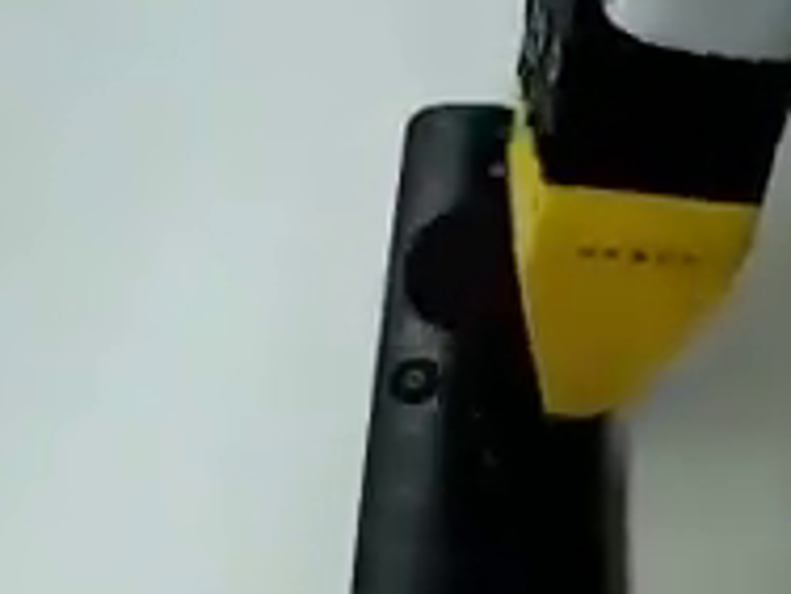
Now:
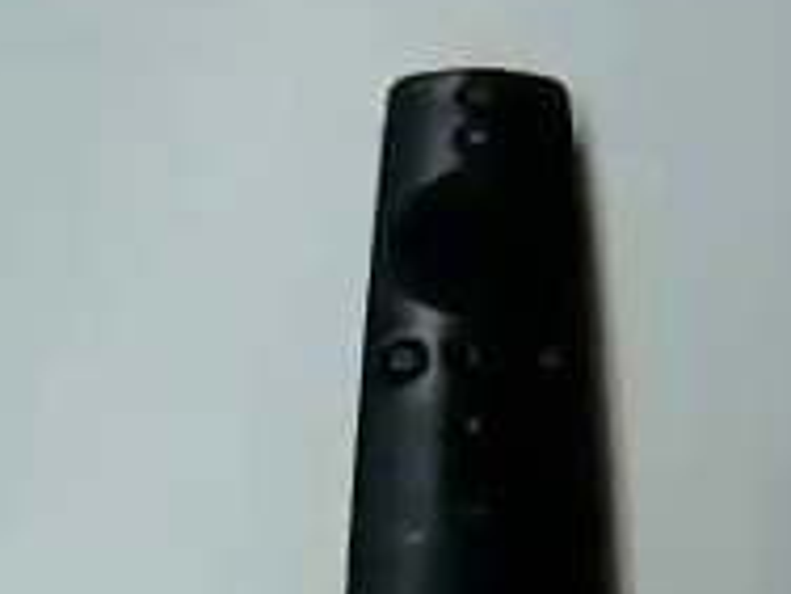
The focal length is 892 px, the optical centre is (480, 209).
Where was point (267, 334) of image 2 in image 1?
[10, 360]
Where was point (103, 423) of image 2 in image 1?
out of view
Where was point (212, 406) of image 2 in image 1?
out of view
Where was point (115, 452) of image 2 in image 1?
out of view
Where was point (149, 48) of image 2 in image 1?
out of view
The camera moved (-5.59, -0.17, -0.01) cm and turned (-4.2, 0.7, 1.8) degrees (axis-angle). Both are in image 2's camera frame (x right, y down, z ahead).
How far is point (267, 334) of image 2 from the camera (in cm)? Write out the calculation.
In image 1: (10, 360)
Lens distortion: too large to triangulate
Depth by eye ≈ 15.9 cm
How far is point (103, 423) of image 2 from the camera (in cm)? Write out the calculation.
In image 1: out of view, so can't triangulate
Depth by eye ≈ 14.7 cm
